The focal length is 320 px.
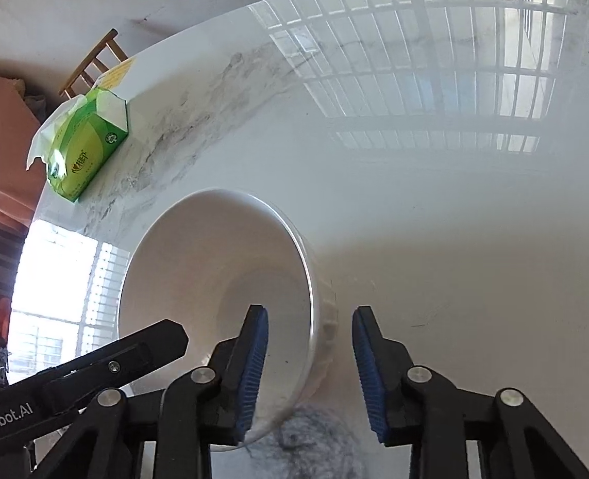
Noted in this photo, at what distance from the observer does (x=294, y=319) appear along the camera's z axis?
0.531ft

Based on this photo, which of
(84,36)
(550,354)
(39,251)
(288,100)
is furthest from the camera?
(84,36)

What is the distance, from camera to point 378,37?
203 millimetres

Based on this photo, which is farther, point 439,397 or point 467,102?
point 467,102

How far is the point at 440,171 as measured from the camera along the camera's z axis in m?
0.154

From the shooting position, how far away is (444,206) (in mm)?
148

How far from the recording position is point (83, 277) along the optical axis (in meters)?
0.295

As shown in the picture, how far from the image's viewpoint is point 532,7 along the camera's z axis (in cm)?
14.6

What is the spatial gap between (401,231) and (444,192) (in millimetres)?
31

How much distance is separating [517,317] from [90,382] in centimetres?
18.0

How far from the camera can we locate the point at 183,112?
28.7 centimetres

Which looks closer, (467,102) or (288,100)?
(467,102)

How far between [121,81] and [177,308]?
462 millimetres

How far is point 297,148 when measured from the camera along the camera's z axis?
0.203 metres

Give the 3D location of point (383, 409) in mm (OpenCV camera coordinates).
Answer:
(22, 43, 69)

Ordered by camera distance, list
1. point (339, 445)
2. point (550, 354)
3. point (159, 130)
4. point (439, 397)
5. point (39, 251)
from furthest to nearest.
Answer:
point (39, 251) → point (159, 130) → point (339, 445) → point (550, 354) → point (439, 397)

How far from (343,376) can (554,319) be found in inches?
4.23

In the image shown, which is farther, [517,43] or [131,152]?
[131,152]

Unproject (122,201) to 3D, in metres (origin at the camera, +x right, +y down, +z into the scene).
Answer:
(-0.177, -0.038, 0.292)

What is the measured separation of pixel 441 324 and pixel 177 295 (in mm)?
136

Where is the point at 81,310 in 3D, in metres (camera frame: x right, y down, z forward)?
(-0.229, 0.076, 0.280)

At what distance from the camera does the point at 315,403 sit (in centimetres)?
14.9

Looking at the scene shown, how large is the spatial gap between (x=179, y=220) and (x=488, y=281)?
0.502ft
